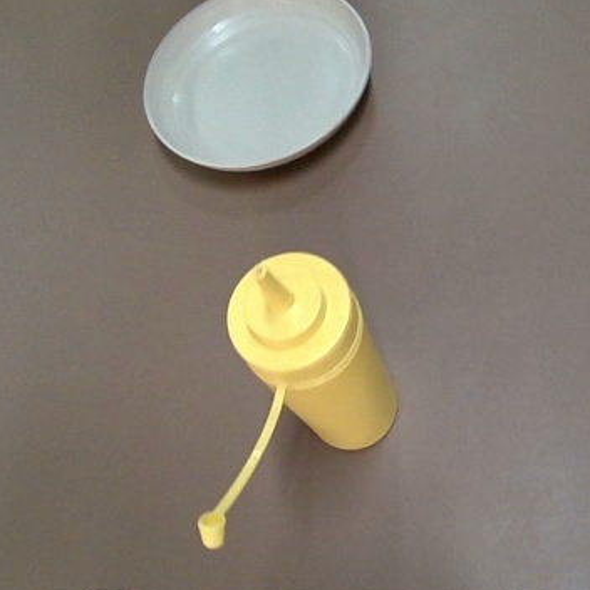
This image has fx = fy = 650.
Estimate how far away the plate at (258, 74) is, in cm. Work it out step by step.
Actual size ≈ 19.8 cm
Edge pixels: (152, 128), (362, 23)
Size in the image = √((362 − 152)² + (128 − 23)²) = 235 px
Depth = focal length × actual size / size in the image = 650 × 19.8 / 235 = 54.8 cm
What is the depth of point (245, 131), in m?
0.55
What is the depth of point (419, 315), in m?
0.47
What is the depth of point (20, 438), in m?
0.49
